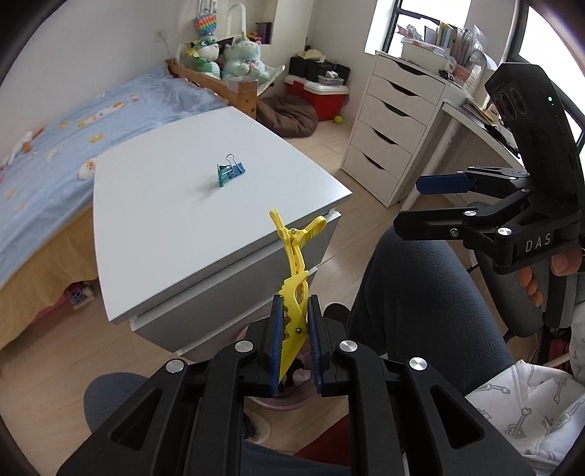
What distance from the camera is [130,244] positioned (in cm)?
21.3

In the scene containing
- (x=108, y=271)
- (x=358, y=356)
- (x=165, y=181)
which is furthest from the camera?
(x=165, y=181)

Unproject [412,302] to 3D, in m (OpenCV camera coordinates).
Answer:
(0.136, 0.062, 0.231)

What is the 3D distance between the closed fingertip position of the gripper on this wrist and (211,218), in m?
0.170

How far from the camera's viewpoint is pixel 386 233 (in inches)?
11.72

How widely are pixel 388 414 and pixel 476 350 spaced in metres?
0.203

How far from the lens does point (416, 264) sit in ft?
0.776

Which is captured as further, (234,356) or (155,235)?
(155,235)

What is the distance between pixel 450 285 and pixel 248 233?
0.238 m

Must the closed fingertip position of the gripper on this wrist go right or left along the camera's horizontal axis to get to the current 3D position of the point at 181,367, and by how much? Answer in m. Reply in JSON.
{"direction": "left", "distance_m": 0.040}

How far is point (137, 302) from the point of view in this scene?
0.585 ft

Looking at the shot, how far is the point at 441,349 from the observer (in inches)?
7.30

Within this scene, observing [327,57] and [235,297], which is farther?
[327,57]

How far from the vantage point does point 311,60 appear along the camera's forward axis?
47.76 inches

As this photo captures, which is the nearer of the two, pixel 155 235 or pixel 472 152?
pixel 155 235

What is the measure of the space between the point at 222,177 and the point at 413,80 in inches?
33.17

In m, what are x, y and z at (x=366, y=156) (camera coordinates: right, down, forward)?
(0.351, -0.453, 1.008)

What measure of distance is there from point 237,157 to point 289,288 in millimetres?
280

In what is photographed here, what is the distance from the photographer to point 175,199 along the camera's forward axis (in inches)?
10.26

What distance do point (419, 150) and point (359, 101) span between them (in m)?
0.947

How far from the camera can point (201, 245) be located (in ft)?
0.747

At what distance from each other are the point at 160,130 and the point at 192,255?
0.343 meters

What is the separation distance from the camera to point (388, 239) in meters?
0.282

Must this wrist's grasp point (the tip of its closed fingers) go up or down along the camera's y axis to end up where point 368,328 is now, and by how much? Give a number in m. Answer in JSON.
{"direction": "down", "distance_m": 0.091}

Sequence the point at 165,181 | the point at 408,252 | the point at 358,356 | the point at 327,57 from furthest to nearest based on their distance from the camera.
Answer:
the point at 327,57
the point at 165,181
the point at 408,252
the point at 358,356

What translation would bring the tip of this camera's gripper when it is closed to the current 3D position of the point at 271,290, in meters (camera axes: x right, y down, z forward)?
(-0.043, 0.040, 0.268)

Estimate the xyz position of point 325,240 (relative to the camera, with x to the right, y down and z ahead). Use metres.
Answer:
(0.052, -0.013, 0.384)
